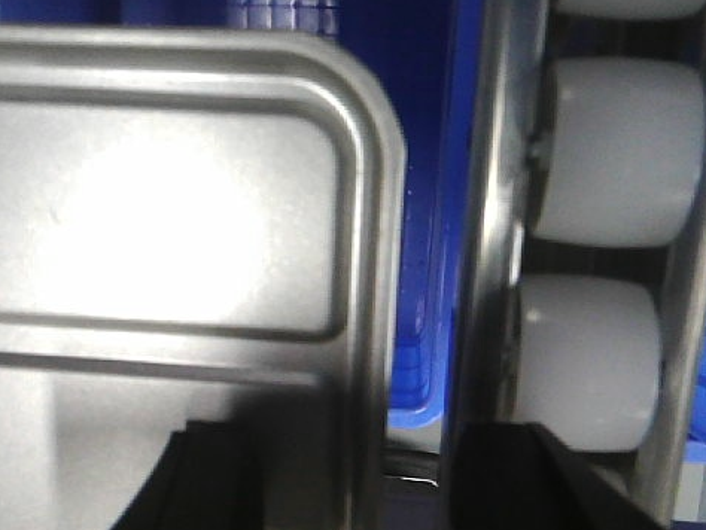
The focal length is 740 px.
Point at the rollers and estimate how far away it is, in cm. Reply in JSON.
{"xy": [596, 362], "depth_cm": 12.9}
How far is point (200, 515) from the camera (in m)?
0.087
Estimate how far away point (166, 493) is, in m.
0.091
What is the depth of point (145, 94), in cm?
11.3
